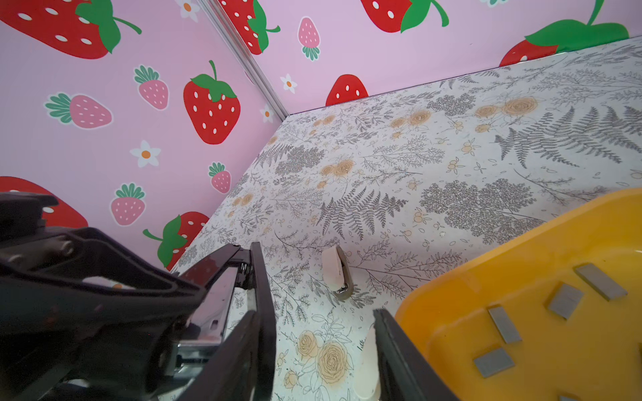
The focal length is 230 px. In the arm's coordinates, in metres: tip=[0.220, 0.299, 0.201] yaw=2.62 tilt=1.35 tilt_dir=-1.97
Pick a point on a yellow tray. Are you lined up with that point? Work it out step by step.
Yellow tray: at (576, 358)
Where the gripper would land if it went straight down: (418, 398)
Offset right in the picture ~ 0.125 m
Offset up in the picture ~ 0.012 m
Picture right, in the arm's axes = (cos(yaw), sin(yaw)) = (cos(2.62), sin(2.62)) = (-0.867, 0.498)
Picture up, in the arm's axes = (-sin(yaw), cos(yaw)) = (-0.498, -0.867)
Move = offset right * picture right + offset up * picture up = 0.125 * (-0.867, 0.498) + 0.012 * (-0.498, -0.867) = (-0.114, 0.052) m
Target = tip + move = (0.220, 0.299) + (-0.114, 0.052) = (0.106, 0.351) m
Distance to move = sqrt((-0.114)**2 + 0.052**2) = 0.125 m
Lined up (within 0.02 m)? 0.125 >= 0.02, so no
